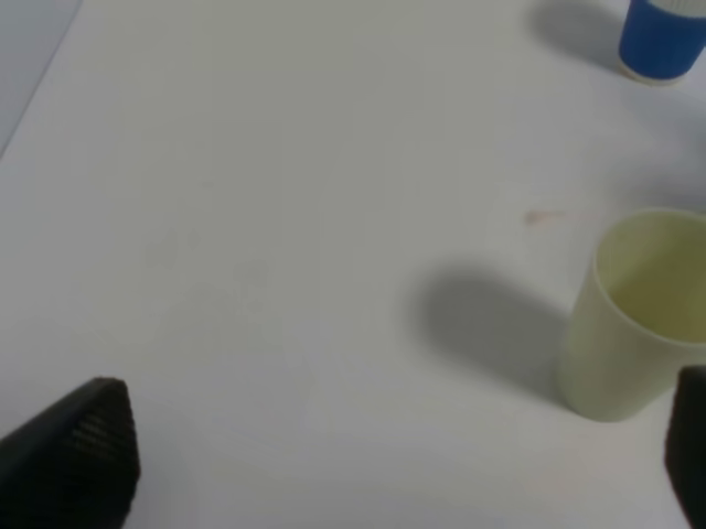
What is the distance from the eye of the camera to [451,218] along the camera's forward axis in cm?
44.3

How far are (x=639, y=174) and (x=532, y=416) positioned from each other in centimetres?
21.3

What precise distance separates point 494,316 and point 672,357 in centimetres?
12.2

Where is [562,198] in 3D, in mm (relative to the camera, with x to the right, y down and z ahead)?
(142, -42, 455)

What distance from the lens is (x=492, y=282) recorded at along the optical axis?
409mm

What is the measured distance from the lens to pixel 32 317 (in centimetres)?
38.9

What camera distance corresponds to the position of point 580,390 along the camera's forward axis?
1.131 ft

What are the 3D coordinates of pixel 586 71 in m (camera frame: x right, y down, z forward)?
(0.190, -0.154, 0.550)

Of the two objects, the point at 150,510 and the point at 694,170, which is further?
the point at 694,170

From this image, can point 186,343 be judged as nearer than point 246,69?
Yes

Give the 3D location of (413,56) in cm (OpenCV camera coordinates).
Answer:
(5.1, -17.0, 56.1)

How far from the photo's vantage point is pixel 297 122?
50.6cm

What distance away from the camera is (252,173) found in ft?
1.539

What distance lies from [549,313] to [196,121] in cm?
29.1

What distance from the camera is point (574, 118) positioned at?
20.12 inches

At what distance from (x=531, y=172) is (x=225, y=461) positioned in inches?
11.16

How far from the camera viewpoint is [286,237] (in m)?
0.431

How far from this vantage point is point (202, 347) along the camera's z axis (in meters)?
0.377

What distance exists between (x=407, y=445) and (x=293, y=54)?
35.5 cm

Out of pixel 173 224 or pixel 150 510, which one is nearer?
pixel 150 510

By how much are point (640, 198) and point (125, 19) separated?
1.478 feet
